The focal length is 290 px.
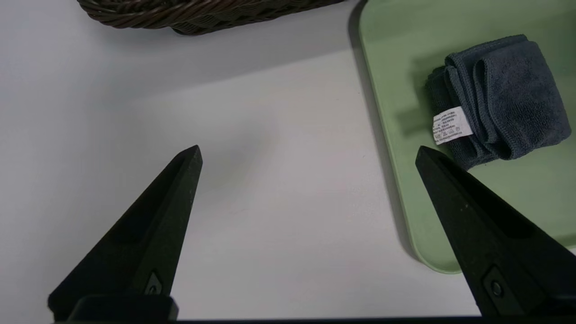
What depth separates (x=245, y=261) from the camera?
0.903 feet

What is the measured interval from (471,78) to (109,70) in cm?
33.7

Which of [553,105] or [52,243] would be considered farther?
[52,243]

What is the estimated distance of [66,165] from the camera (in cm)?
28.7

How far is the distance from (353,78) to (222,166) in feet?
0.500

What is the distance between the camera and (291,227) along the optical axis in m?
0.275

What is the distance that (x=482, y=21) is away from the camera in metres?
0.277

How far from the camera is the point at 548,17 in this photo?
27.4 cm

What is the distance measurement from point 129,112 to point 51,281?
182mm

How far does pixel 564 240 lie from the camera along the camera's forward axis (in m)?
0.262

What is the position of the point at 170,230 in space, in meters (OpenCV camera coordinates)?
(-0.035, 0.020, 0.087)

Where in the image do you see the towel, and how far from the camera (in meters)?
(504, 96), 0.233 meters

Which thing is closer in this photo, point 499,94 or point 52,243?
point 499,94

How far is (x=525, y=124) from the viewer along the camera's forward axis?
8.93 inches

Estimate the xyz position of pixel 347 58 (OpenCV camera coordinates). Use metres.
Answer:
(0.059, -0.103, 0.282)

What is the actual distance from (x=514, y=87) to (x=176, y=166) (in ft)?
0.868

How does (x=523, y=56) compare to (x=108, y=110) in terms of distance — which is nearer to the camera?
(x=523, y=56)

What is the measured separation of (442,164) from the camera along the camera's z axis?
4.20 inches
